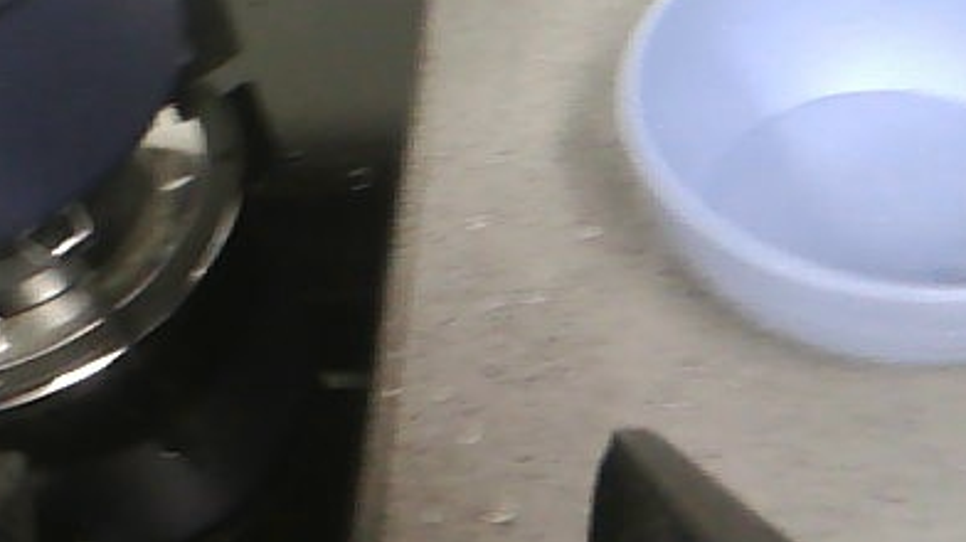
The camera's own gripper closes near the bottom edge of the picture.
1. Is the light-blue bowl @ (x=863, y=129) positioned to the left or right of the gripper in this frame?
Going by the photo, right.
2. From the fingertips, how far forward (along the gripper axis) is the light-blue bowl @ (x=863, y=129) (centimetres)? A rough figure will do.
Approximately 27 centimetres.
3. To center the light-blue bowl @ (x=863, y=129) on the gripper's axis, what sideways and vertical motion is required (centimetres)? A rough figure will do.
Move 18 centimetres right and 5 centimetres down.
